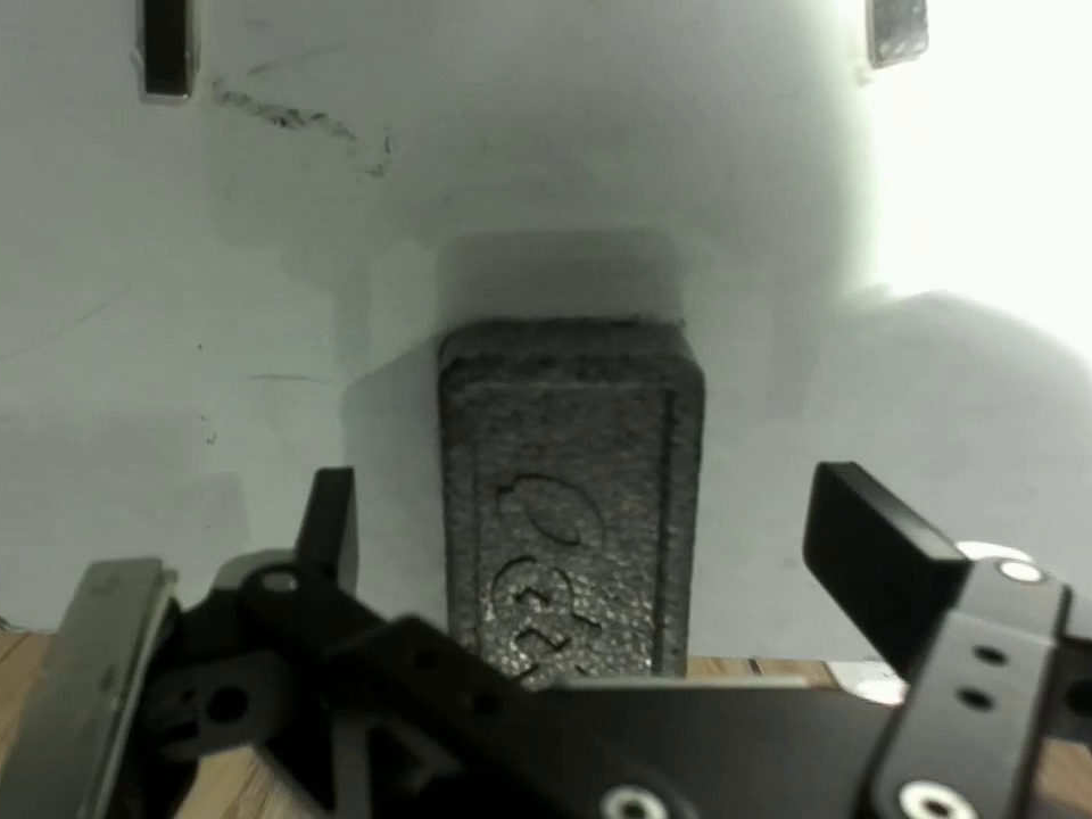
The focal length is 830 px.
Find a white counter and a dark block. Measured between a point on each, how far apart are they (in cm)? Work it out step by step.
White counter: at (108, 286), depth ≈ 19.4 cm
Dark block: at (570, 455), depth ≈ 16.6 cm
Gap in the image plane ≈ 11.0 cm
Depth gap = 19.4 − 16.6 = 2.8 cm
Straight-line distance = √(gap in the image plane² + depth gap²) = √(11.0² + 2.8²) = 11.4 cm
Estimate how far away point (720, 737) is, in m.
0.089
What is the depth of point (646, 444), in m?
0.164
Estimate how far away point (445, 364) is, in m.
0.172
